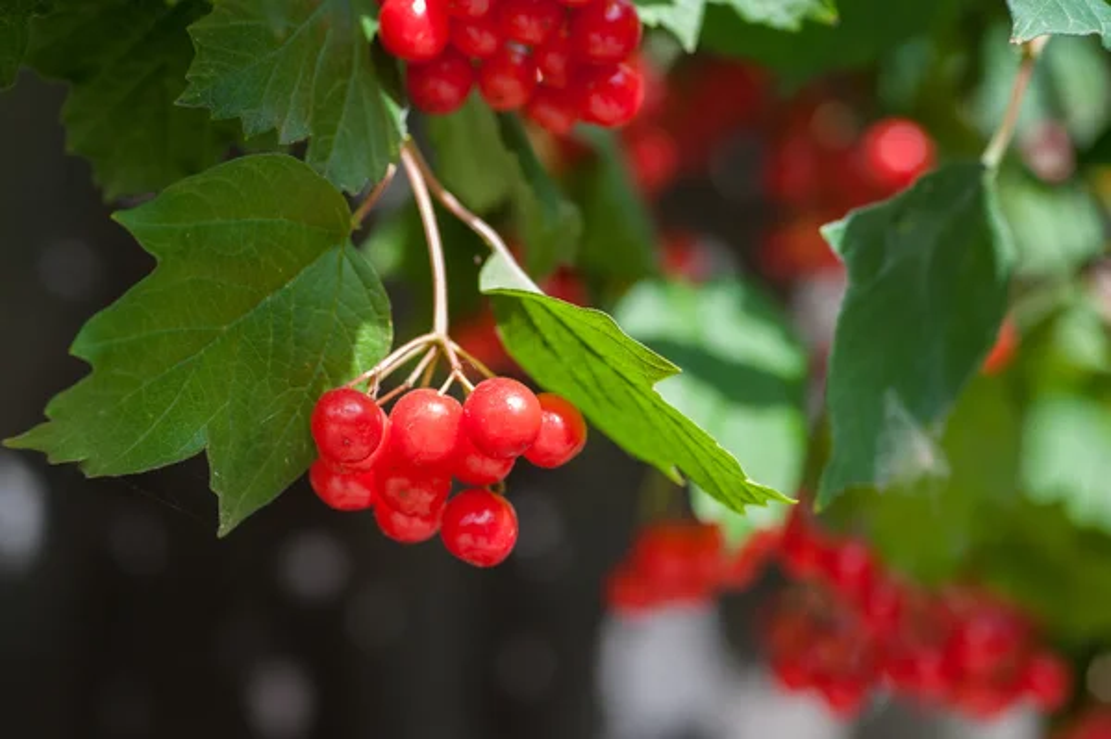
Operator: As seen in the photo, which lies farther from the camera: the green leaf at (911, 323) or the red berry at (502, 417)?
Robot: The green leaf.
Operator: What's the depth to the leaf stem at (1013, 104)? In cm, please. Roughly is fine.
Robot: 26 centimetres.
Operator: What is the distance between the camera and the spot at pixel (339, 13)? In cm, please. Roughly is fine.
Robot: 22 centimetres.
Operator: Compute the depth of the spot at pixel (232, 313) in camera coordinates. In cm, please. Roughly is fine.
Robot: 21 centimetres.
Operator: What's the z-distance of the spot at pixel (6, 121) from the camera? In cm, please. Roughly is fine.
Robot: 28 centimetres.
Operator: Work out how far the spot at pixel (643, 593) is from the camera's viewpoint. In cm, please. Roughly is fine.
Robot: 38 centimetres.
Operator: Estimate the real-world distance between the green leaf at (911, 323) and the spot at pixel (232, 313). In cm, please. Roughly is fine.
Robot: 9 centimetres.
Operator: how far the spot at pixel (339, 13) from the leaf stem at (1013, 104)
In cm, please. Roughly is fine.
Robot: 10 centimetres.
